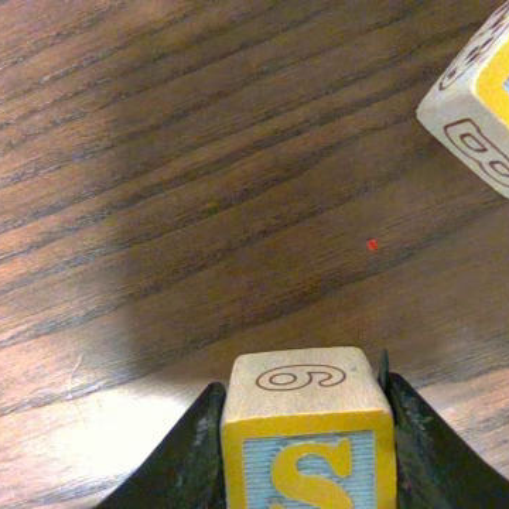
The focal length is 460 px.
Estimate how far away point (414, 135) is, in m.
0.100
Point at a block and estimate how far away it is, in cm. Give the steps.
Position in the image: (308, 444)
Edge pixels: (222, 428), (392, 428)
Apparent span = 392 − 222 = 170 px
True span ≈ 3.0 cm
Distance from the camera = focal length × true span / apparent span = 460 × 3.0 / 170 = 8.1 cm
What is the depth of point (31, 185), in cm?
9.8
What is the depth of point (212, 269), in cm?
10.3
